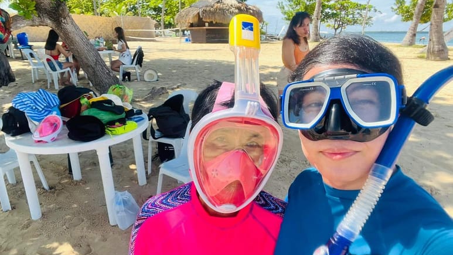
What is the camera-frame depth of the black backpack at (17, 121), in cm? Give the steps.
Opposite edges: (12, 106), (12, 136)
Physical size across the line of sight ~ 29.5 cm
Size in pixels = 136 - 106 = 30 px
Focal length ~ 290 px
Depth = focal length * physical size / size in pixels = 290 * 29.5 / 30 = 285.2 cm
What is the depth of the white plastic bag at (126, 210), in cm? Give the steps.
Opposite edges: (123, 191), (126, 229)
Physical size across the line of sight ~ 38.2 cm
Size in pixels = sqrt((126 - 123)**2 + (229 - 191)**2) = 38 px
Depth = focal length * physical size / size in pixels = 290 * 38.2 / 38 = 291.5 cm
